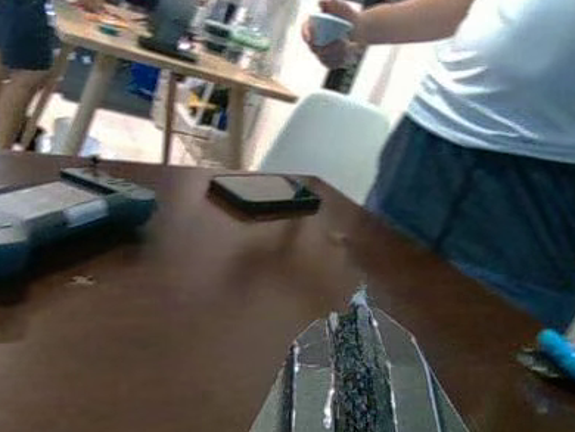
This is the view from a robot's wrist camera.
Prompt: Find the depth of the spot at pixel [541, 341]. Report lengths in inches.
Response: 24

Prompt: How far into the scene is the spot at pixel [522, 111], counting from the camera? Report lengths in inches.
Response: 34

Prompt: depth of the spot at pixel [516, 214]
Report lengths in inches.
Response: 35

Prompt: What distance is the spot at pixel [11, 314] from the camera at? Report lengths in inches.
Response: 15

Prompt: Distance from camera to the spot at pixel [384, 170]: does it exceed 20 inches?
Response: Yes.

Prompt: Roughly how far is the spot at pixel [522, 111] from the spot at pixel [384, 170] in the actual scene? Report lengths in inches.
Response: 9

